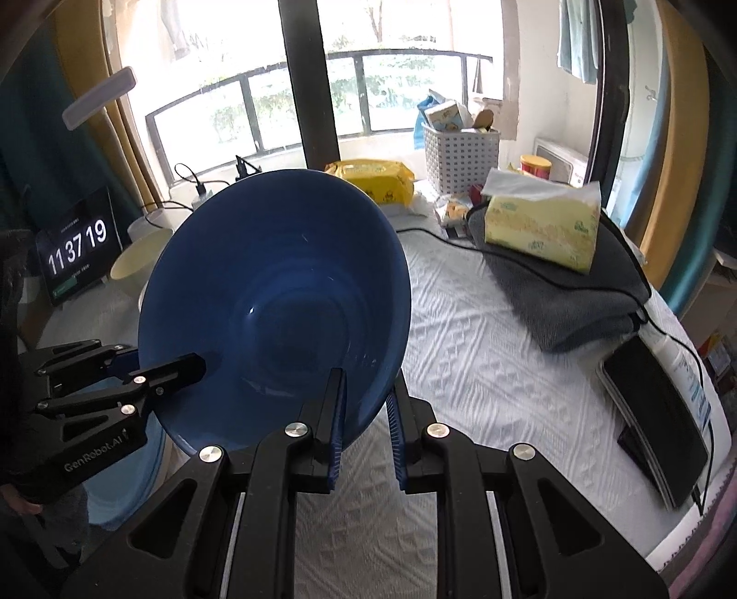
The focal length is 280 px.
Quick one: depth of the white basket located at (460, 156)? Answer: 13.5in
Which is at a greater distance from the camera, pixel (195, 161) or the tissue pack located at (544, 226)? Answer: pixel (195, 161)
does the yellow wipes pack located at (373, 177) sit further than 6in away from the lens
True or false? Answer: true
